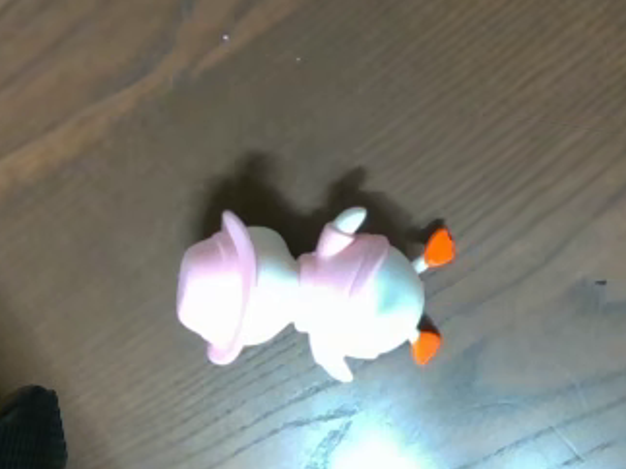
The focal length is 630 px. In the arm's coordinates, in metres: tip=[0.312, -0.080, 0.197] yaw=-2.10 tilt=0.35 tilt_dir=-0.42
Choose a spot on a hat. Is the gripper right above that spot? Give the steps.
Hat: at (218, 262)
Where the gripper would land: (371, 268)
Offset right in the picture ≈ -0.062 m
Offset up in the picture ≈ 0.003 m
Picture right, in the arm's axes = (cos(yaw), sin(yaw)) = (cos(-2.10), sin(-2.10)) = (-0.505, -0.863)
Picture up, in the arm's axes = (-sin(yaw), cos(yaw)) = (0.863, -0.505)
Move = offset right × picture right + offset up × picture up = -0.062 × (-0.505, -0.863) + 0.003 × (0.863, -0.505) = (0.034, 0.052) m
New position = tip + move = (0.312, -0.080) + (0.034, 0.052) = (0.346, -0.028) m
Length of the move = √(0.034² + 0.052²) = 0.062 m
Lined up (within 0.02 m)? 0.062 ≥ 0.02, so no
